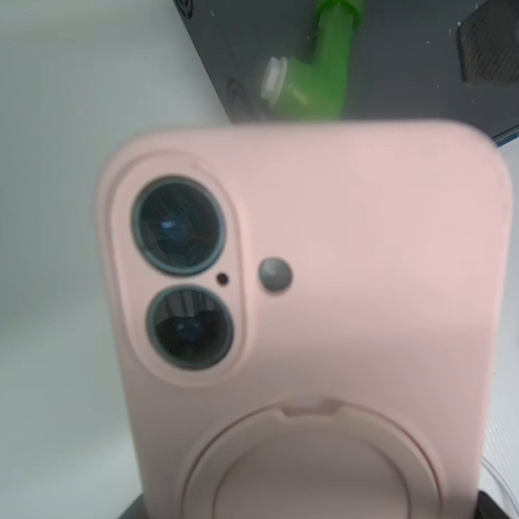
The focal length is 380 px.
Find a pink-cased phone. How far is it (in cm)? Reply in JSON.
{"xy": [306, 369], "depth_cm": 7.4}
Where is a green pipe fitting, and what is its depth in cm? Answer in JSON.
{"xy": [302, 88], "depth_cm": 18.8}
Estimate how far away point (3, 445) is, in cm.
18.5
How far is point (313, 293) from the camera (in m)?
0.070
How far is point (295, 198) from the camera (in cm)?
6.7
